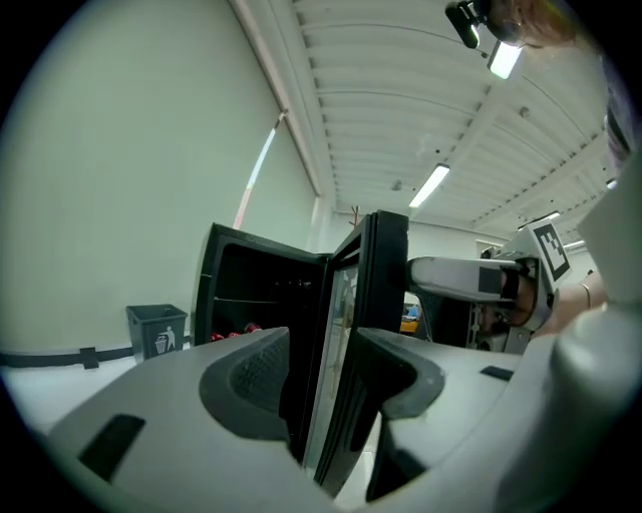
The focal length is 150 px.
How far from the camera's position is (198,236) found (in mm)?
752

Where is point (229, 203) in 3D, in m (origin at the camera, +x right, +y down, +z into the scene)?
(-0.666, -0.346, 0.947)

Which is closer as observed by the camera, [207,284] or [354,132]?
[207,284]

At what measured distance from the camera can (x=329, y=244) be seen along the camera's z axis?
12.562ft

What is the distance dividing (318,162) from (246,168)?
4.755 feet

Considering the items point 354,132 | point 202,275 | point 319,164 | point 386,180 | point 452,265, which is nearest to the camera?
point 452,265

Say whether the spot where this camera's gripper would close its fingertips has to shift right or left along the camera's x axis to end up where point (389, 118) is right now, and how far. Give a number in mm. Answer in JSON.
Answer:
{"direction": "right", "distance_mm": 802}

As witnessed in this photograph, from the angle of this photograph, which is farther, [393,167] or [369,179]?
[369,179]

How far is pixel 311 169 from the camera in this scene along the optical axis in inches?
86.84

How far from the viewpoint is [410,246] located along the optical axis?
140.32 inches

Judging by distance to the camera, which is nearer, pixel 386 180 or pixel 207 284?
pixel 207 284

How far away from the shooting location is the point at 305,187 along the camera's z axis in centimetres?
231.0

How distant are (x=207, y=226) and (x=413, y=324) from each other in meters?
3.423

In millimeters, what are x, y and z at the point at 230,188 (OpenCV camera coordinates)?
(-656, -450, 925)

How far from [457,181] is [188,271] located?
12.143ft

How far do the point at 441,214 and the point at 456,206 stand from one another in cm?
54.0

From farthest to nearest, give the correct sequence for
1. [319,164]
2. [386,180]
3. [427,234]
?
[427,234], [386,180], [319,164]

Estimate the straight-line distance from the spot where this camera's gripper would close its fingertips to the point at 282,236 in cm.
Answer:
180.3

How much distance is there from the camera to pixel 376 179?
268.5 centimetres

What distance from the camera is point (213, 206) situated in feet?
2.696

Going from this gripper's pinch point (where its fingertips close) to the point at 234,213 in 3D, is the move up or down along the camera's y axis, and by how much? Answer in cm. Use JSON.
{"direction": "up", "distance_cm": 34.1}

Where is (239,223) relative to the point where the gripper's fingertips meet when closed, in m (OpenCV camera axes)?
(-0.660, -0.276, 0.969)

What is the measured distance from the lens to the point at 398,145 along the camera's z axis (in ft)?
5.872

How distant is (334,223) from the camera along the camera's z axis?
3931 mm

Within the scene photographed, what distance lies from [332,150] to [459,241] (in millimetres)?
4082

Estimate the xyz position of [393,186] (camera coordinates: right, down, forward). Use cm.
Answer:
(114.4, -107.5, 223.5)

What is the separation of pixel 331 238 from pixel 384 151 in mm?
2346
